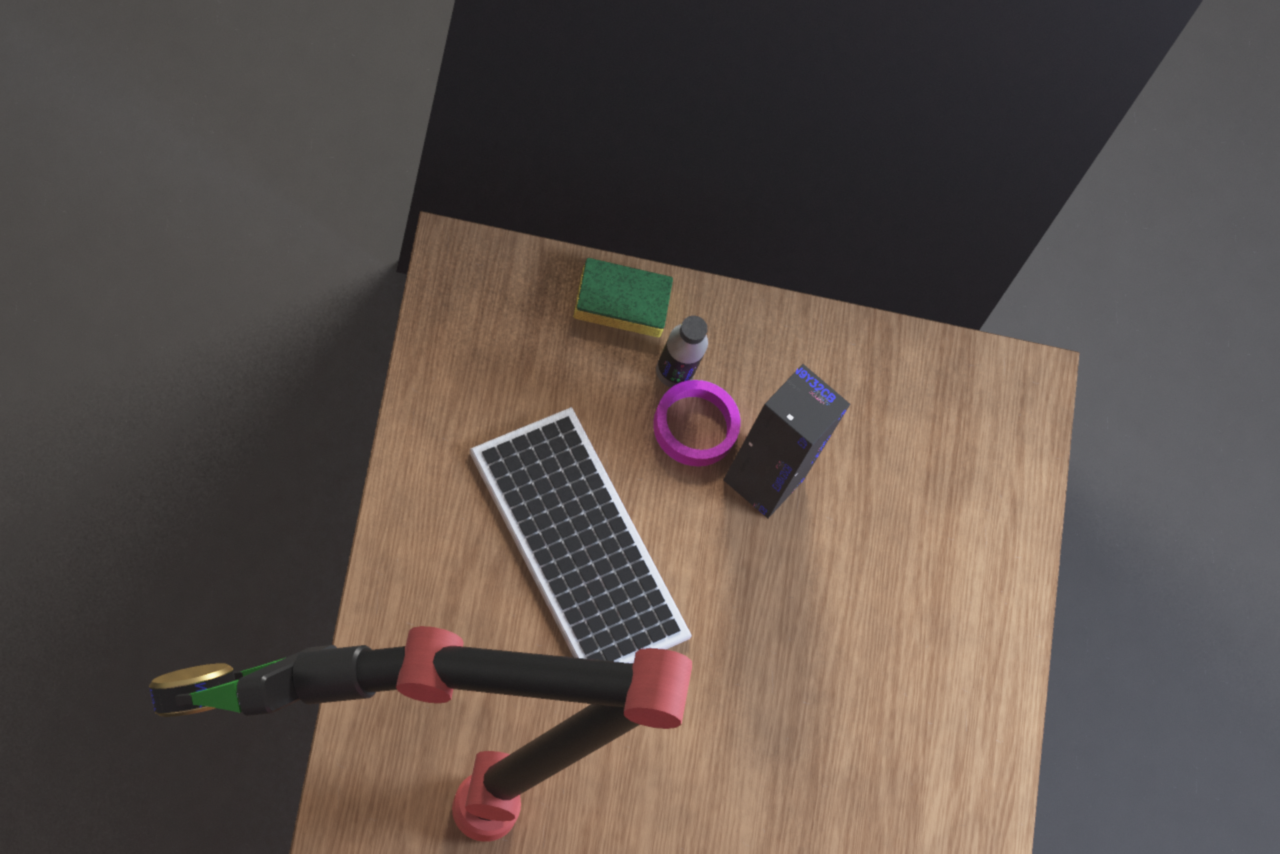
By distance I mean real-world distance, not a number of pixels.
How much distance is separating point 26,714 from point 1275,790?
1.762 m

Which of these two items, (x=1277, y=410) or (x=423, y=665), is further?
(x=1277, y=410)

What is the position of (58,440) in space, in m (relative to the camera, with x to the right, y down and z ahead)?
(-0.812, 0.019, 4.004)

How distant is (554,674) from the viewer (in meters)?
2.671

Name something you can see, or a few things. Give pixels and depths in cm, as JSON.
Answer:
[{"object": "can", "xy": [187, 685], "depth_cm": 284.8}, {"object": "box", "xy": [786, 440], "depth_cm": 311.5}]

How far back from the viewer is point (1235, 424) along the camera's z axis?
170.62 inches

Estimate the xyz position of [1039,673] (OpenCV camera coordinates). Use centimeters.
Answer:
(45.6, 28.1, 327.2)

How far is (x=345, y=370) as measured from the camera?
4.118 m

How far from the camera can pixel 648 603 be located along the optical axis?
3205 mm

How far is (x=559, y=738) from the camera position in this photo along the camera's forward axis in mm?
2797

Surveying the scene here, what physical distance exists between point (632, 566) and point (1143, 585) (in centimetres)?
124.0

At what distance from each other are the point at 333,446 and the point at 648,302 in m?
0.879

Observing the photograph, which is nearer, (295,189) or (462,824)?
(462,824)

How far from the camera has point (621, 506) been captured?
324.7 centimetres

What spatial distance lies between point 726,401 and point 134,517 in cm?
105.7

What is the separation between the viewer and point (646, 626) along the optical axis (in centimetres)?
319.4

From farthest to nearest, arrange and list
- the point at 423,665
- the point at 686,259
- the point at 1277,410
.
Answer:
the point at 1277,410 > the point at 686,259 > the point at 423,665

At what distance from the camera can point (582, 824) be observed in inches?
122.52
